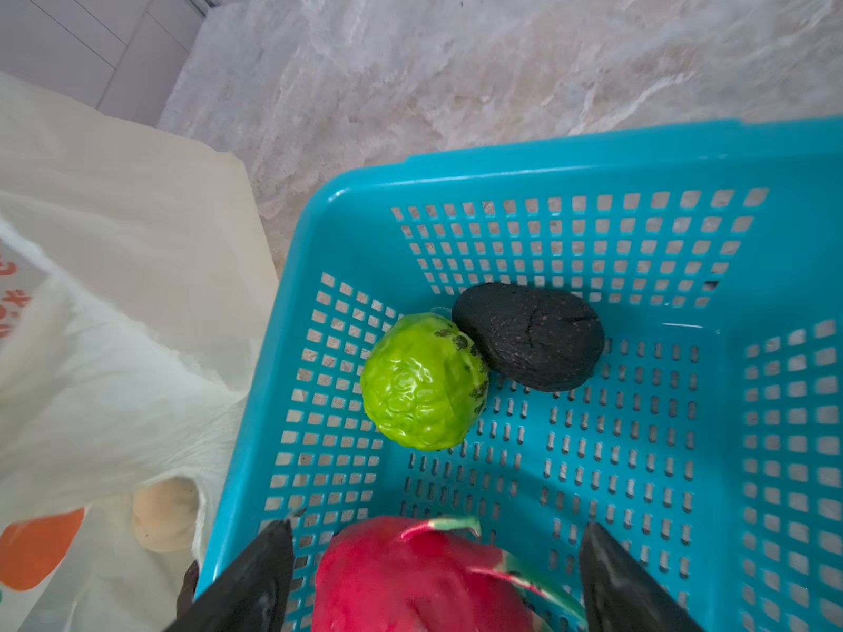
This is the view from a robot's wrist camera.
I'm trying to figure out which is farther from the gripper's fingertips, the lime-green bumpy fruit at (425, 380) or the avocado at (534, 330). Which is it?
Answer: the avocado
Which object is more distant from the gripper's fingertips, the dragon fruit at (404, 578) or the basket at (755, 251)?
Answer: the basket
